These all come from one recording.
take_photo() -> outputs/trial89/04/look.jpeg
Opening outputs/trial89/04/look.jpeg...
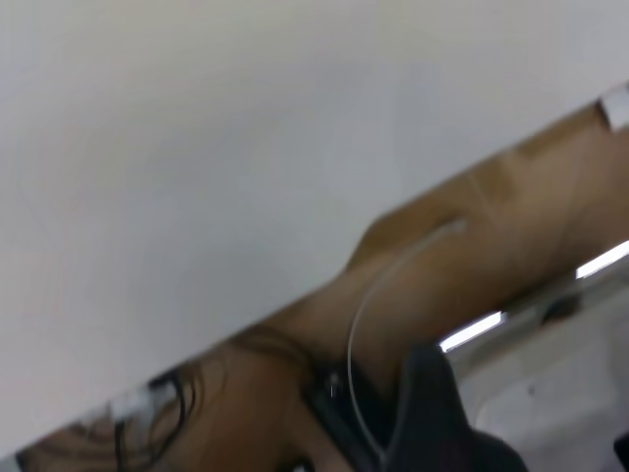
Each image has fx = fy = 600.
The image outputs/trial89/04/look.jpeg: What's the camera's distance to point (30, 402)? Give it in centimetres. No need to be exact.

42 cm

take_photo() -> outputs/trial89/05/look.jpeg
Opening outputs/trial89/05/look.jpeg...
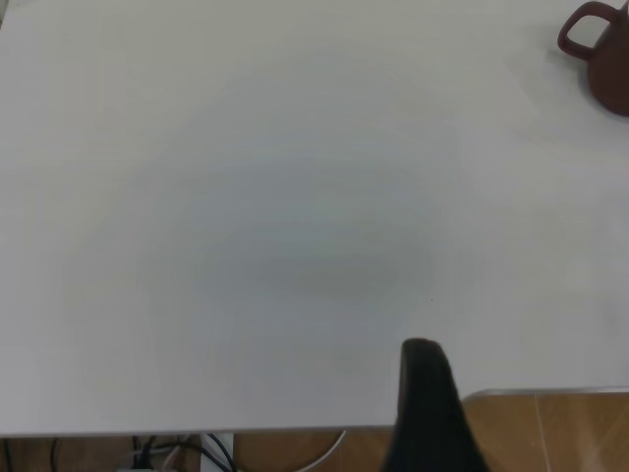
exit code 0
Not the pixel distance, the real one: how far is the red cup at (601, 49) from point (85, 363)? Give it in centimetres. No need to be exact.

52 cm

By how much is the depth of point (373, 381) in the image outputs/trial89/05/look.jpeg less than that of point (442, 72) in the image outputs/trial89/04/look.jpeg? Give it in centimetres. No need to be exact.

34 cm

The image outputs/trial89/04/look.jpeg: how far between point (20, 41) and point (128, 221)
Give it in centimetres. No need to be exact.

15 cm

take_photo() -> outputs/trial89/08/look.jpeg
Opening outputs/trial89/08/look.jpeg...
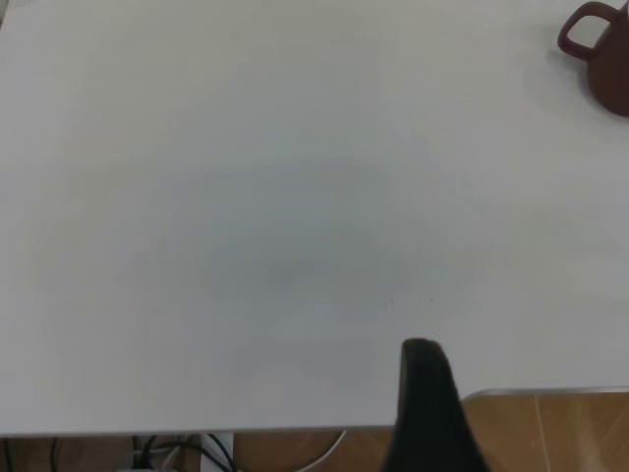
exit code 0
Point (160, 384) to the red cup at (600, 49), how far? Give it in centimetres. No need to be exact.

49 cm

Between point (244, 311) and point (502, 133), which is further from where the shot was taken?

point (502, 133)

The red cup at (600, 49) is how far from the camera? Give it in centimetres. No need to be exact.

56 cm

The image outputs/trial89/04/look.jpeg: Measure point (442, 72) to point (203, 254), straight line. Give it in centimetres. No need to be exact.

22 cm

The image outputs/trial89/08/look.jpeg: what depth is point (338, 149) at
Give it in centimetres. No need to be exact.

56 cm

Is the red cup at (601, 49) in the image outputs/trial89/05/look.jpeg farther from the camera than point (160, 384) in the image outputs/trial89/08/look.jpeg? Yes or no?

yes

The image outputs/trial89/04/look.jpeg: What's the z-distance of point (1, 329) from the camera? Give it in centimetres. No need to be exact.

42 cm

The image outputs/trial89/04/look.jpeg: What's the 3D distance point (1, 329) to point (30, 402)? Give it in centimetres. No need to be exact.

5 cm

